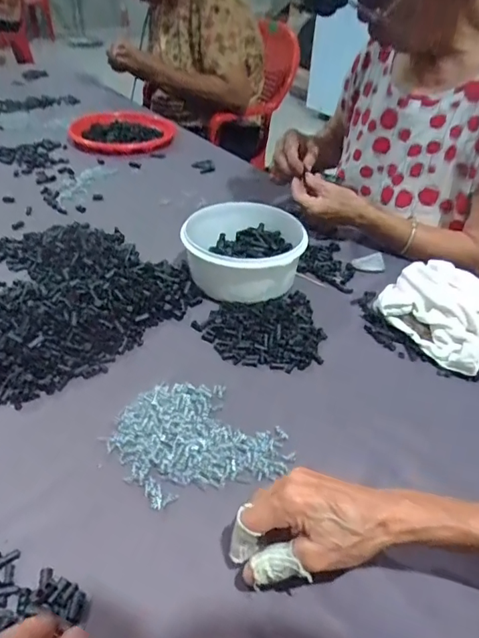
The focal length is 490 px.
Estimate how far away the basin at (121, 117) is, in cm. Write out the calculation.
Edge pixels: (67, 133), (176, 133)
Real size ~ 24.5 cm
Size in the image = 176 - 67 = 109 px
Distance = focal length * real size / size in the image = 490 * 24.5 / 109 = 110.1 cm
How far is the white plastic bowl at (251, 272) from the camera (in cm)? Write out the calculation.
Edge pixels: (180, 239), (308, 239)
Real size ~ 17.3 cm
Size in the image = 308 - 180 = 128 px
Distance = focal length * real size / size in the image = 490 * 17.3 / 128 = 66.2 cm
